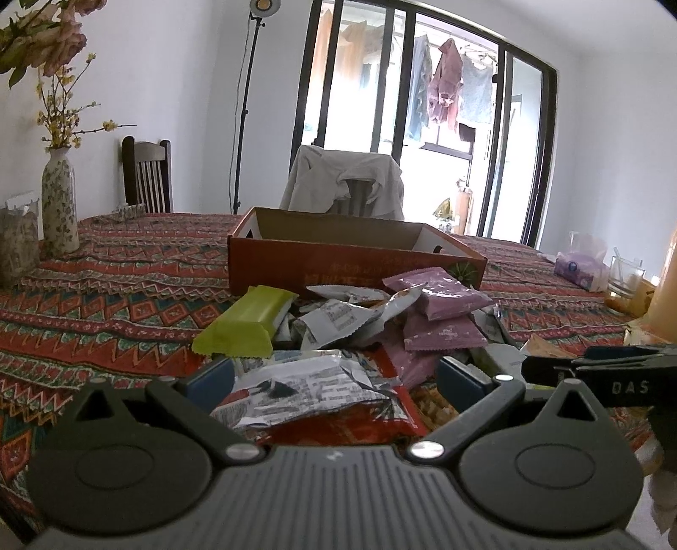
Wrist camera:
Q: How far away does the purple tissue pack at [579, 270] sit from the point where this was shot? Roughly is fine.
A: 60 cm
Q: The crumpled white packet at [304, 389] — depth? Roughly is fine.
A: 17 cm
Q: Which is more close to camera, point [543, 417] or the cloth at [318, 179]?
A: Point [543, 417]
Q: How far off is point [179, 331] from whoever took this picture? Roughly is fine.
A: 28 cm
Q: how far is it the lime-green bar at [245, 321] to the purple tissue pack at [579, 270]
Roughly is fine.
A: 76 cm
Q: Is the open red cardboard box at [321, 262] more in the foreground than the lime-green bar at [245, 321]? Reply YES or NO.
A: NO
